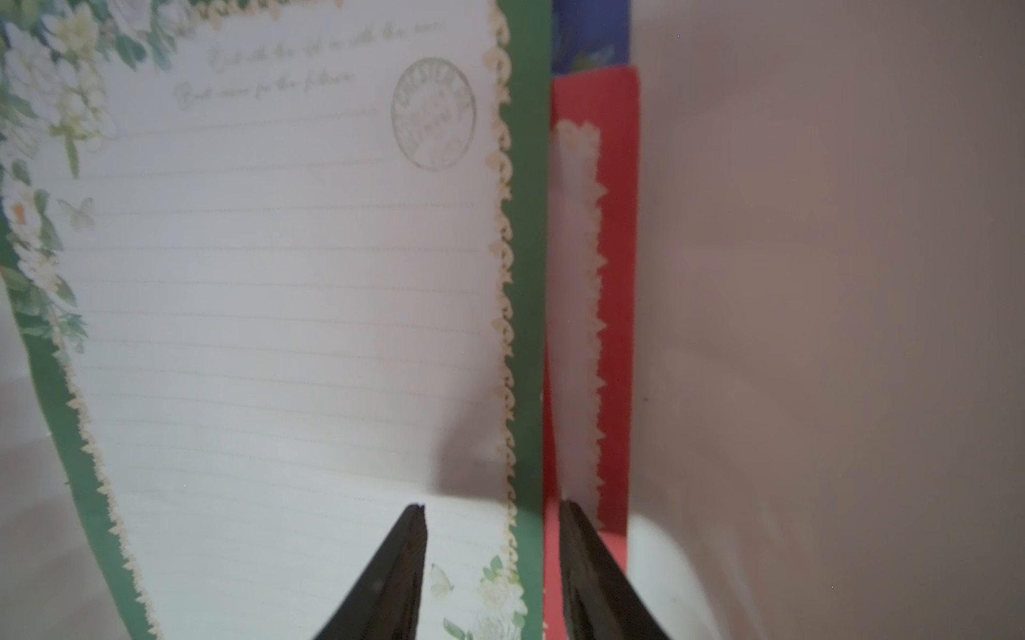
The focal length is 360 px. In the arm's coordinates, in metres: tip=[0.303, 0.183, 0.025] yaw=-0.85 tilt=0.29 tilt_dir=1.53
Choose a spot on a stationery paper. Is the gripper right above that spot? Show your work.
Stationery paper: pixel (596, 110)
Spot straight below the gripper: (505, 493)
Error right in the picture ~ 0.018 m
Error up in the picture ~ 0.093 m
Picture right, in the arm's axes = (cos(yaw), sin(yaw)) = (cos(-0.85), sin(-0.85)) = (0.660, -0.751)
Picture up, in the arm's axes = (-sin(yaw), cos(yaw)) = (0.751, 0.660)
Move = error right * picture right + error up * picture up = 0.018 * (0.660, -0.751) + 0.093 * (0.751, 0.660) = (0.082, 0.048) m
Target = tip + move = (0.303, 0.183) + (0.082, 0.048) = (0.385, 0.231) m
Length of the move = sqrt(0.082**2 + 0.048**2) = 0.095 m
Lined up (within 0.02 m)? 0.095 >= 0.02, so no
